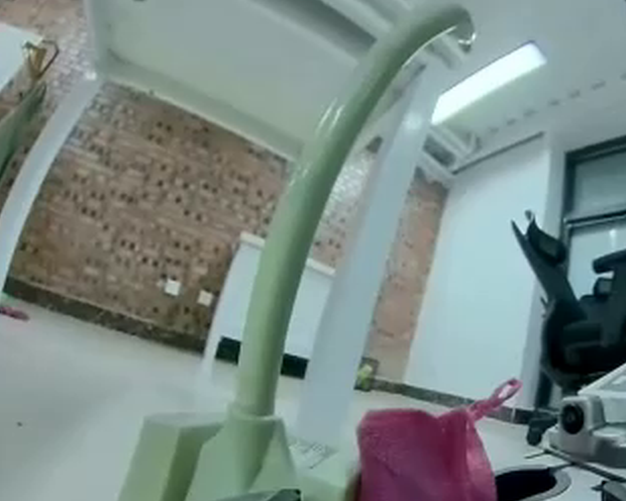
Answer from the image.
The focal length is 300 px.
The straight-line distance between the surface at (x=412, y=364) and the surface at (x=427, y=366) is 22 centimeters.
The surface at (x=479, y=59) lies at a distance from the surface at (x=479, y=277) of about 197 centimeters.
The depth of the surface at (x=570, y=215) is 198 centimeters.
In camera coordinates, the surface at (x=479, y=277) has a depth of 239 centimeters.
The camera sees the surface at (x=227, y=209) at a depth of 257 centimeters.
The z-distance from the camera to the surface at (x=479, y=59) is 237 centimeters.
The range from the camera to the surface at (x=427, y=366) is 252 centimeters.
The vector from the surface at (x=213, y=283) to the surface at (x=227, y=209) has a length of 57 centimeters.
